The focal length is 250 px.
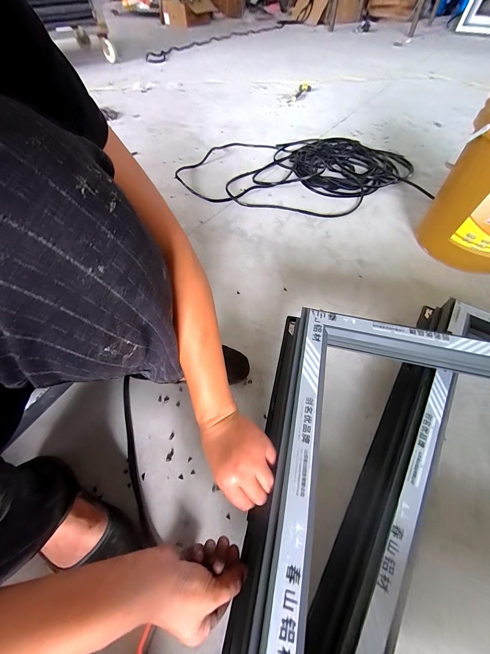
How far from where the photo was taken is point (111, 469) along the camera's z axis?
463 mm

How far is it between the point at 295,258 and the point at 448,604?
2.419 ft

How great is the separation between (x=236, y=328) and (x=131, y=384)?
0.260 metres

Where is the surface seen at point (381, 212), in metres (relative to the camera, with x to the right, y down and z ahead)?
(0.469, -0.393, 0.865)

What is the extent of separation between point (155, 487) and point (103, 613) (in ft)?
0.691

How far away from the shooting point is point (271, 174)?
3.329 ft

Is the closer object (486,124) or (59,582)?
(59,582)

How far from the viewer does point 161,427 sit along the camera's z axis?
487mm

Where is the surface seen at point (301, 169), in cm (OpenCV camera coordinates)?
(22.5, -62.9, 100.9)

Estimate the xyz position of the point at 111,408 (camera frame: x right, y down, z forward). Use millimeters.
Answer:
(-276, 167, 521)

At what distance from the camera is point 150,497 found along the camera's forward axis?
0.422 metres

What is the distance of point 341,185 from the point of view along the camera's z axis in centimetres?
93.8

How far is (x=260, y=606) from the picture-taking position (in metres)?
0.251

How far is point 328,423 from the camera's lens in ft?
1.612

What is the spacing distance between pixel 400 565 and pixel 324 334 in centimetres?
30.7

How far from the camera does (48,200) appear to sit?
4.07 inches

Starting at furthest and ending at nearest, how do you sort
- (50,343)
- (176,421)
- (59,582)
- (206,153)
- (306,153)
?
(206,153) → (306,153) → (176,421) → (59,582) → (50,343)

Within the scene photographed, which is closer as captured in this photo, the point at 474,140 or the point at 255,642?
the point at 255,642

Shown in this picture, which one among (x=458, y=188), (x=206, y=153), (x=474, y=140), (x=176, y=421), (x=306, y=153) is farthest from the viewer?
(x=206, y=153)

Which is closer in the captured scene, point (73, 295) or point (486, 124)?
point (73, 295)

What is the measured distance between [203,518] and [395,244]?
33.35 inches

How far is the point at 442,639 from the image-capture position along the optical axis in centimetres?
32.7

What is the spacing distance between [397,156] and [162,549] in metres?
1.466
